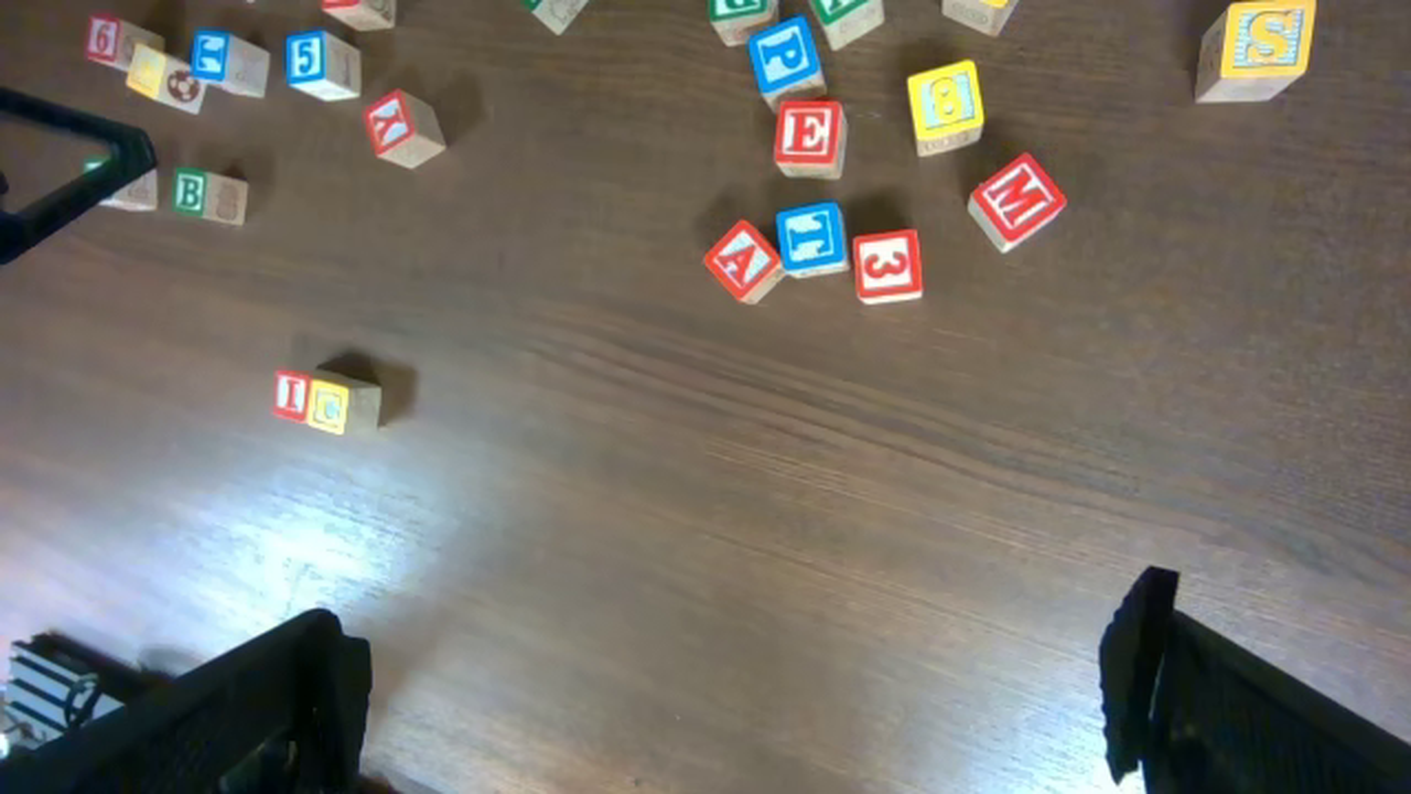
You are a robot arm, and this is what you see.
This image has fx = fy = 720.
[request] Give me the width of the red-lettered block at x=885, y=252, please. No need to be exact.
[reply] 3 centimetres
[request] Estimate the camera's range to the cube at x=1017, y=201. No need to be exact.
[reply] 32 centimetres
